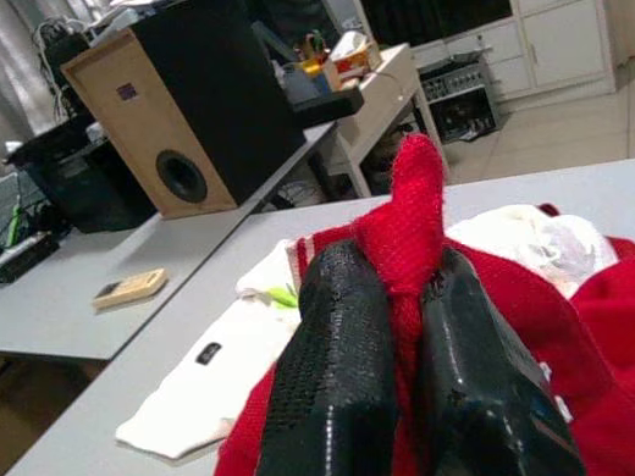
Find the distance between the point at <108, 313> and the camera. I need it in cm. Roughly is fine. 76
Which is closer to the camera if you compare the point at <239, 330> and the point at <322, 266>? point at <322, 266>
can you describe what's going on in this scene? a black gripper is pinching up a bit of red knitted fabric above a grey table, with more red and white cloth lying around it. on the left there's another grey surface with a big speaker-like box and a small beige device on it. further back you can see a cluttered desk, a tiled floor and some white cabinets.
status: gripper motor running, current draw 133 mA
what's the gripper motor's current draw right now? 133 mA
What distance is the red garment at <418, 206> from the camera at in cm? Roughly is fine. 7
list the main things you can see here black gripper, red cloth, white cloth, grey tables, big speaker-like box, small beige device, cluttered desk, white cabinets
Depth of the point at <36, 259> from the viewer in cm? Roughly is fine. 110
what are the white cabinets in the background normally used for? storing things
